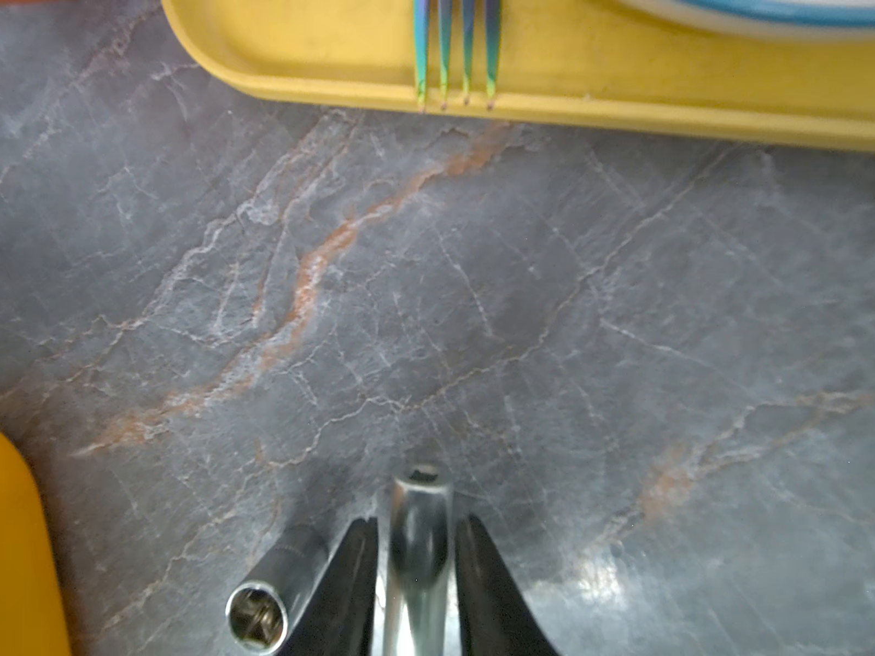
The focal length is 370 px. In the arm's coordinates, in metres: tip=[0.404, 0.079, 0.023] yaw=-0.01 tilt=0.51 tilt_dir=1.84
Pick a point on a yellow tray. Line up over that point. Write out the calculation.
Yellow tray: pixel (595, 64)
Spot straight below the gripper: (417, 536)
Offset right in the picture ~ 0.045 m
Offset up in the picture ~ 0.113 m
Picture right, in the arm's axes = (cos(yaw), sin(yaw)) = (cos(-0.01), sin(-0.01)) = (1.000, -0.010)
Picture up, in the arm's axes = (-sin(yaw), cos(yaw)) = (0.010, 1.000)
Move = offset right * picture right + offset up * picture up = 0.045 * (1.000, -0.010) + 0.113 * (0.010, 1.000) = (0.046, 0.113) m
New position = tip + move = (0.404, 0.079) + (0.046, 0.113) = (0.450, 0.192) m
Length of the move = sqrt(0.046**2 + 0.113**2) = 0.122 m
Already lined up (within 0.02 m)? 0.122 >= 0.02, so no
